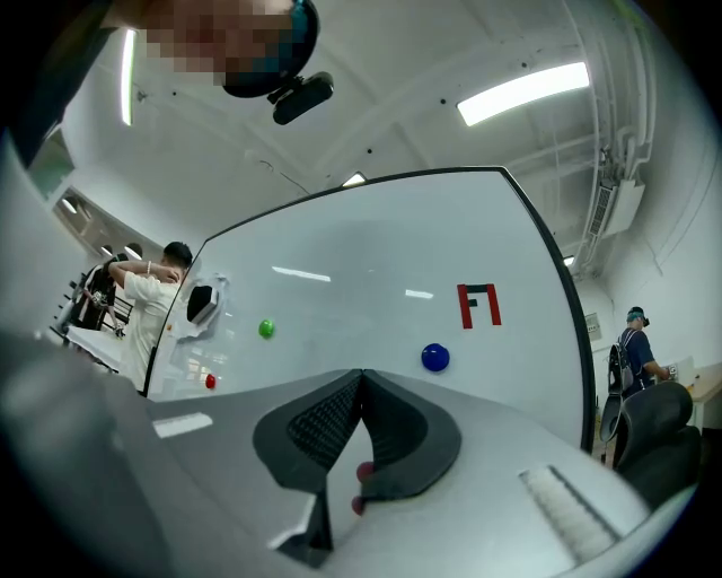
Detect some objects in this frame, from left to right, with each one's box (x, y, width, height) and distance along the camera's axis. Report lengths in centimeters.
1. whiteboard: [148, 168, 447, 280]; 20.9 cm
2. green ball: [258, 319, 16, 20]; 25.4 cm
3. blue ball: [421, 343, 29, 30]; 16.6 cm

